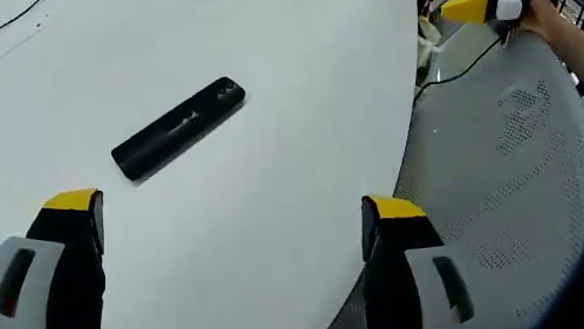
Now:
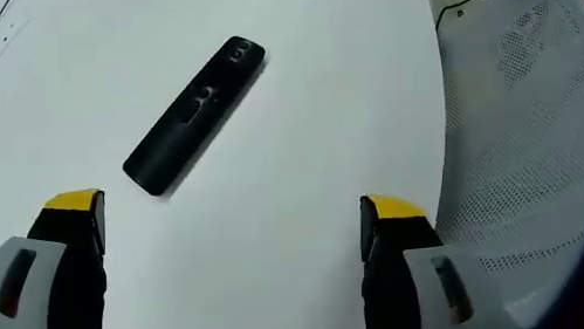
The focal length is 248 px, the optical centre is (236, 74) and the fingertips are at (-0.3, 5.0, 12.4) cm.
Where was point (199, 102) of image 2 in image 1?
[182, 120]
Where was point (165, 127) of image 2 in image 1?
[152, 131]
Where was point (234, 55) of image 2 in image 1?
[220, 91]
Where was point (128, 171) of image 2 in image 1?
[114, 156]
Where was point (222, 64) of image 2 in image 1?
[208, 96]
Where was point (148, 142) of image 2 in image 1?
[136, 138]
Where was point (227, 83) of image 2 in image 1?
[208, 112]
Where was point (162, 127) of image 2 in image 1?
[150, 130]
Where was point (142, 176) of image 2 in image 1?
[125, 162]
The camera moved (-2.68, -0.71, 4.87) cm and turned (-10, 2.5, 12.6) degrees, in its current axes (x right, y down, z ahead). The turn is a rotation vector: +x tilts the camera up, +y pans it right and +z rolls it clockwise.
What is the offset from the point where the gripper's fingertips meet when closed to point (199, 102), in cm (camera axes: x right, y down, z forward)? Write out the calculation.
Same point in image 1: (182, 120)
Lens distortion: small
Without the rotation = (182, 120) rotated by (10, -2.5, -12.6) degrees = (178, 88)
Parallax in x = 178 - 199 = -21 px
Pixels from centre = 178 - 236 = -58 px
Depth = (focal length × move right - pixels from centre × move ahead) / parallax = (248 × (-2.68) - (-58) × 4.87) / (-21) = (-664.64 - (-282.46)) / (-21) = -382.18 / (-21) = 18.2 cm
Right of the camera = (x - centre x) × depth / focal length = (199 - 236) × 18.2 / 248 = -2.7 cm
Down from the camera = (y - centre y) × depth / focal length = (102 - 74) × 18.2 / 248 = 2.1 cm
From the fingertips = (right, down, depth) - fingertips = (-2.7, 2.1, 18.2) - (-0.3, 5.0, 12.4) = (-2.4, -2.9, 5.8) cm
Between the fingers? no
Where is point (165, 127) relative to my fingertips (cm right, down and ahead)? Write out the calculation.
Same point in image 1: (152, 131)
Lens distortion: too large to triangulate
Depth by eye ≈ 17.6 cm
Right of the camera ≈ -5.3 cm
Down from the camera ≈ 3.9 cm
From the fingertips = (right, down, depth) - fingertips = (-5.3, 3.9, 17.6) - (-0.3, 5.0, 12.4) = (-5.0, -1.1, 5.2) cm
Between the fingers? no
